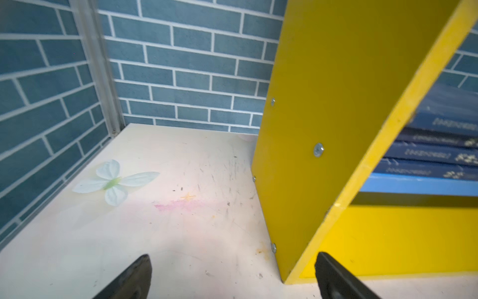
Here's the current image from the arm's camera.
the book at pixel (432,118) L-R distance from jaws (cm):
right by 11
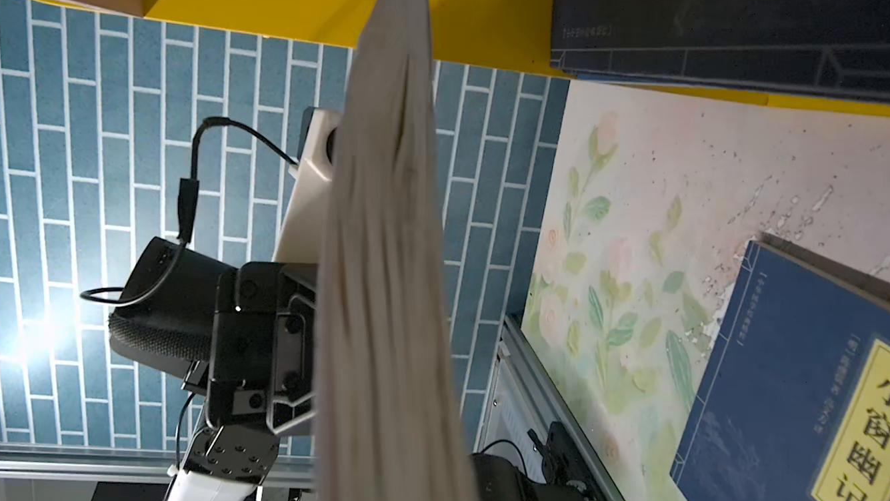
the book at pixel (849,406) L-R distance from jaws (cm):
right by 23
